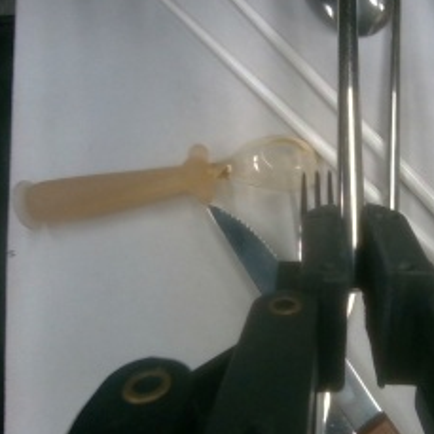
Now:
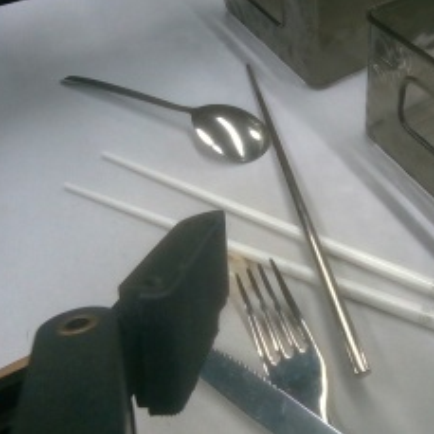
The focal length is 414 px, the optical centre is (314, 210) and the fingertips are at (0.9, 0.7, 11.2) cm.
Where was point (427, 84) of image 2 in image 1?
out of view
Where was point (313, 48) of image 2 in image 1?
out of view
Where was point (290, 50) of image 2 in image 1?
out of view
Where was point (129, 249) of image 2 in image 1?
[203, 92]
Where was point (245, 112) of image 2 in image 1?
out of view
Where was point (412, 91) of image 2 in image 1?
out of view
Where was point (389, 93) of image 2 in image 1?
out of view
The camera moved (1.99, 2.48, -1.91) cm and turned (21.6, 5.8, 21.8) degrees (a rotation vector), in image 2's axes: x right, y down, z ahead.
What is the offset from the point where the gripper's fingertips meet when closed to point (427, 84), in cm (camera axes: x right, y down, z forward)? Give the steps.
Same point in image 1: out of view, so can't triangulate
Estimated depth ≈ 18.2 cm
Right of the camera = (x - centre x) · depth / focal length = (427 - 314) · 18.2 / 414 = 5.0 cm
Down from the camera = (y - centre y) · depth / focal length = (84 - 210) · 18.2 / 414 = -5.5 cm
From the fingertips = (right, down, depth) - fingertips = (5.0, -5.5, 18.2) - (0.9, 0.7, 11.2) = (4.1, -6.2, 7.0) cm
Is that point where the fingertips would close? no
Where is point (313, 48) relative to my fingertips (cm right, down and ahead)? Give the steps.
Same point in image 1: out of view, so can't triangulate
Estimated depth ≈ 26.4 cm
Right of the camera = (x - centre x) · depth / focal length = (313 - 314) · 26.4 / 414 = -0.1 cm
Down from the camera = (y - centre y) · depth / focal length = (48 - 210) · 26.4 / 414 = -10.3 cm
From the fingertips = (right, down, depth) - fingertips = (-0.1, -10.3, 26.4) - (0.9, 0.7, 11.2) = (-1.0, -11.0, 15.2) cm
Is that point where the fingertips would close? no
